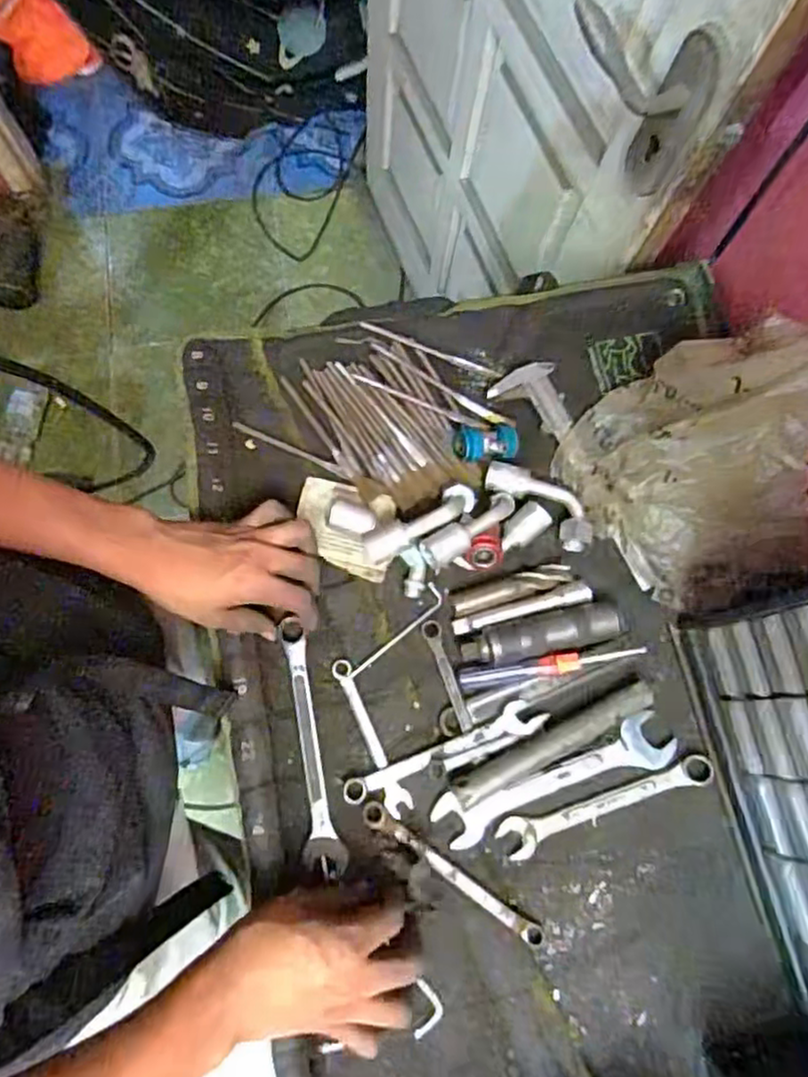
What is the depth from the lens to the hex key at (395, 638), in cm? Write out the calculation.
Edges: (440, 589), (353, 679)
Real size across the view ~ 10.6 cm
Size in the image = sqrt((440 - 353)**2 + (679 - 589)**2) = 125 px
Focal length ~ 680 px
Depth = focal length * real size / size in the image = 680 * 10.6 / 125 = 57.7 cm
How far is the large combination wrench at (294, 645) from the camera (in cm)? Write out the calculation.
Edges: (297, 623), (327, 881)
Real size across the view ~ 20.9 cm
Size in the image = sqrt((327 - 297)**2 + (881 - 623)**2) = 260 px
Depth = focal length * real size / size in the image = 680 * 20.9 / 260 = 54.7 cm
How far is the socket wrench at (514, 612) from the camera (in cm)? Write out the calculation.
Edges: (451, 626), (591, 589)
Real size across the view ~ 12.1 cm
Size in the image = sqrt((591 - 451)**2 + (626 - 589)**2) = 145 px
Depth = focal length * real size / size in the image = 680 * 12.1 / 145 = 56.7 cm
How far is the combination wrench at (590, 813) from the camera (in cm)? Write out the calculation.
Edges: (498, 840), (705, 755)
Real size across the view ~ 17.8 cm
Size in the image = sqrt((705 - 498)**2 + (840 - 755)**2) = 224 px
Depth = focal length * real size / size in the image = 680 * 17.8 / 224 = 54.0 cm
